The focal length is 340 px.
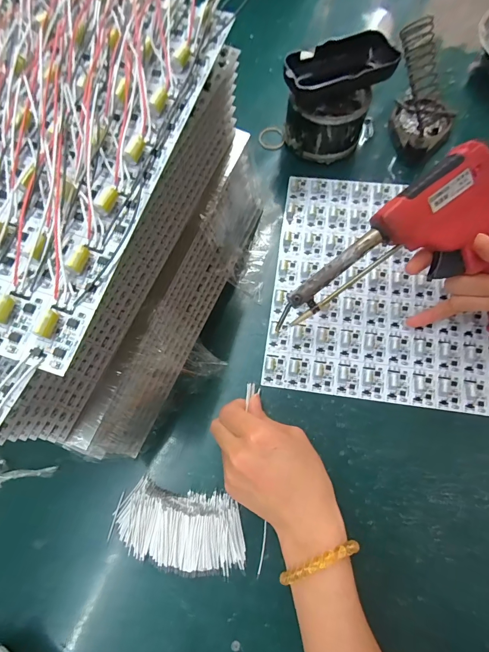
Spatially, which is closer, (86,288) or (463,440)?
(86,288)

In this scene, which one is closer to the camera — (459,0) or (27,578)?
(27,578)

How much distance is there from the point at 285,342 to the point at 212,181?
15.4 cm

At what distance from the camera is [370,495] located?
27.3cm

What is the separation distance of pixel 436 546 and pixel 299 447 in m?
0.150

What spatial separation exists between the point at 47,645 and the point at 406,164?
558 millimetres

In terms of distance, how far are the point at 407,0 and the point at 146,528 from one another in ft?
3.312

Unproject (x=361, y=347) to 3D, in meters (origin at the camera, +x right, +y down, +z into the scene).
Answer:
(0.110, 0.026, 0.324)

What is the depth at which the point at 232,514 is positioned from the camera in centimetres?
26.3

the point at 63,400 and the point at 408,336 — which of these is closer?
the point at 63,400

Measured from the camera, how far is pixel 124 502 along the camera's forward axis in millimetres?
270

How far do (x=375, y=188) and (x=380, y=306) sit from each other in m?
0.137

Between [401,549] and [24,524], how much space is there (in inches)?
12.58

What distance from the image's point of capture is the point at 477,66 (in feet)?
1.499

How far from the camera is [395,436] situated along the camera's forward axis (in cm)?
29.1

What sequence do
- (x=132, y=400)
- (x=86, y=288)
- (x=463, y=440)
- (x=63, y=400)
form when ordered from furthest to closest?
1. (x=463, y=440)
2. (x=132, y=400)
3. (x=63, y=400)
4. (x=86, y=288)

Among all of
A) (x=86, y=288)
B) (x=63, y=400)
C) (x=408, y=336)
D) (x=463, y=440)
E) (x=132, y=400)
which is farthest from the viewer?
(x=408, y=336)

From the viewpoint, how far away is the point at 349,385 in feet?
1.017

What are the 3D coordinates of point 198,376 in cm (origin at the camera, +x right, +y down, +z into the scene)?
(-3.9, 4.8, 28.3)

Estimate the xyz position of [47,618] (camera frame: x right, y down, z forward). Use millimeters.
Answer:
(-156, 233, 229)

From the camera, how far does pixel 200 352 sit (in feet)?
0.995

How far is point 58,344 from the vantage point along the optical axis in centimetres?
15.8

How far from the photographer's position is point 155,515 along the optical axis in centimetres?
25.5
